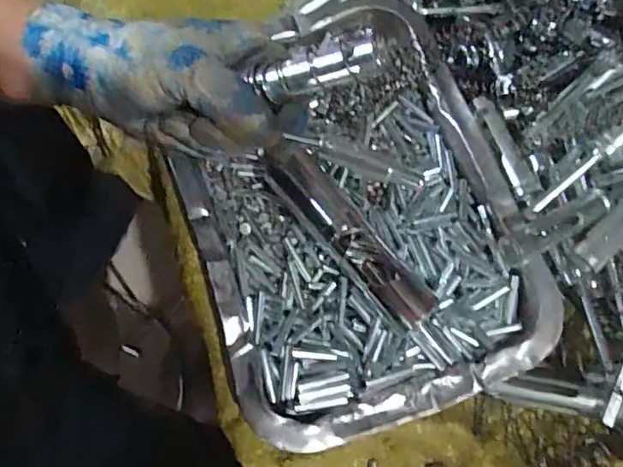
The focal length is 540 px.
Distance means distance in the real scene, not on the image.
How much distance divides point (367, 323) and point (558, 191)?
0.441 feet

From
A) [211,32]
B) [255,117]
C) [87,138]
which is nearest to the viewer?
[255,117]

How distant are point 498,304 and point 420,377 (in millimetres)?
62

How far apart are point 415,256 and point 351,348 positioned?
2.53 inches

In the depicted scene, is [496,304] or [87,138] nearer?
[496,304]

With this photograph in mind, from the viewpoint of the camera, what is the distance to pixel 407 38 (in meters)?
0.345

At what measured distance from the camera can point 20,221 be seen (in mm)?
485

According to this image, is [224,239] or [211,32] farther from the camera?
[224,239]

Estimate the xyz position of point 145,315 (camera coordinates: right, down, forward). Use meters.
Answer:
(-0.255, 0.125, 0.878)

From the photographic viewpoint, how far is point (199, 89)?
0.250 metres

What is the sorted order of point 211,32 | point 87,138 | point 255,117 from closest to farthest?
1. point 255,117
2. point 211,32
3. point 87,138

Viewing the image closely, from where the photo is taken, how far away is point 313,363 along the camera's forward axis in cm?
30.1

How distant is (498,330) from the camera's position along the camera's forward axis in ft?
1.003

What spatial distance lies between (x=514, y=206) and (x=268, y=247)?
0.148 metres

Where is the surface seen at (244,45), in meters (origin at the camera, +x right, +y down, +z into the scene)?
(-0.035, -0.099, 0.285)

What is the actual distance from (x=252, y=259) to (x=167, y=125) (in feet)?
0.292

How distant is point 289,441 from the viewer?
0.277m

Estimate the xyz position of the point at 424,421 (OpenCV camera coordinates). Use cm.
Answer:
(6.0, 9.9, 29.0)

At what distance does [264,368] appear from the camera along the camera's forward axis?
0.293 m

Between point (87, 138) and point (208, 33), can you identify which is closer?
point (208, 33)

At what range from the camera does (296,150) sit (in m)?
0.312

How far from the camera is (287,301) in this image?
314 millimetres

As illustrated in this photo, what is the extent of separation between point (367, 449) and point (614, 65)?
0.881ft
